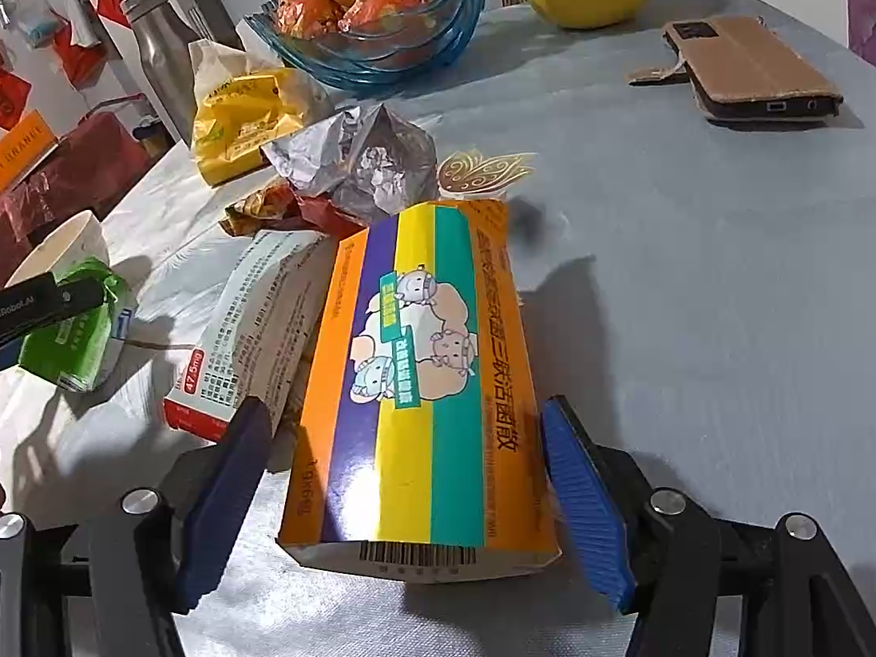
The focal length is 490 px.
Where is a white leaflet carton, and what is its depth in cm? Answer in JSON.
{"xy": [254, 327], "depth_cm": 18.3}
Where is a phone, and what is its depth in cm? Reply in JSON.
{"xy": [749, 72], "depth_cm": 21.5}
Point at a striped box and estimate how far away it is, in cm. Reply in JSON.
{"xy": [422, 383], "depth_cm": 10.9}
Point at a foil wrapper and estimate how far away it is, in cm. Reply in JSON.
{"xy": [358, 160], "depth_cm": 20.3}
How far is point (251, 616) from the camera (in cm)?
12.5
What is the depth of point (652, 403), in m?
0.134
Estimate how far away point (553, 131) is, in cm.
27.4
